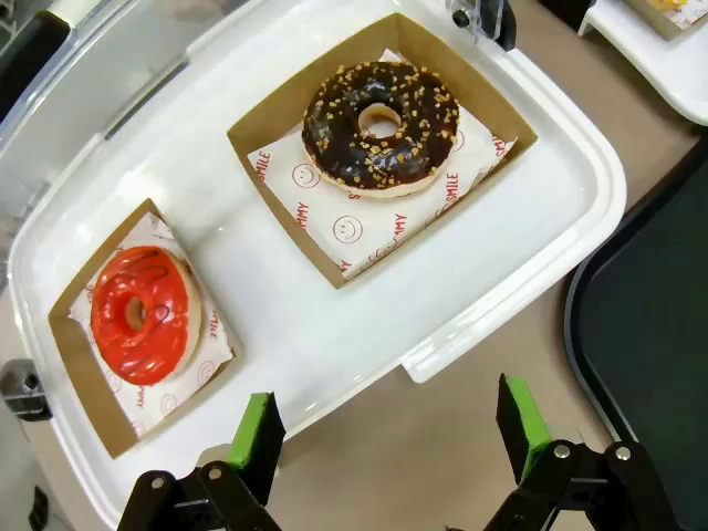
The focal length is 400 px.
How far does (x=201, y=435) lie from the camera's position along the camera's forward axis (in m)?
0.252

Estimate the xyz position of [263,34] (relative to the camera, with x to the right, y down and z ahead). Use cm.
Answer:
(-7.4, -19.6, 28.7)

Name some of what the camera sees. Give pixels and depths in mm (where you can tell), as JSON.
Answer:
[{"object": "chocolate donut", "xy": [381, 127]}, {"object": "black tray", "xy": [653, 332], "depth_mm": 203}, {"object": "white tray", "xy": [364, 332], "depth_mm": 239}, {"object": "red donut", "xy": [142, 313], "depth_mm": 248}]

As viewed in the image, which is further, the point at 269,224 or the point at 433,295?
the point at 269,224

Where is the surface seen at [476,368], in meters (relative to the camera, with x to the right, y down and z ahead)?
(0.073, 0.058, 0.226)

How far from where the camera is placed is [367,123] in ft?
0.790

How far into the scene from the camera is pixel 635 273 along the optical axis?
209 mm

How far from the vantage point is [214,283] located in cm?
26.4

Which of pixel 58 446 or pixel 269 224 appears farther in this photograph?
pixel 58 446

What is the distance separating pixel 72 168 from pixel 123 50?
0.119 m

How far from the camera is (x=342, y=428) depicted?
0.238m

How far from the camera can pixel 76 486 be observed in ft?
0.914

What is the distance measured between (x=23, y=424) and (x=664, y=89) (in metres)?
0.653

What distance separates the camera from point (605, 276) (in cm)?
21.4

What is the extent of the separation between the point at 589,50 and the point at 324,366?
298 millimetres

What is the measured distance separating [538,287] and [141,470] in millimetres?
309

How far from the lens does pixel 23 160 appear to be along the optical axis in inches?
9.69
